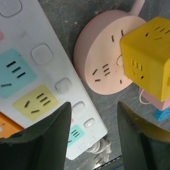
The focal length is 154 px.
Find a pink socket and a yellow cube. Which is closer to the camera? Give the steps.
Pink socket: pixel (98, 67), depth ≈ 17.0 cm
Yellow cube: pixel (162, 53), depth ≈ 13.2 cm
Depths: 13.2 < 17.0
Answer: yellow cube
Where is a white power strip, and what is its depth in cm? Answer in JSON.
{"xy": [49, 67], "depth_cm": 13.6}
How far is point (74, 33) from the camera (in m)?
0.164
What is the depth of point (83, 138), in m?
0.231
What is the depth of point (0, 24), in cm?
10.0
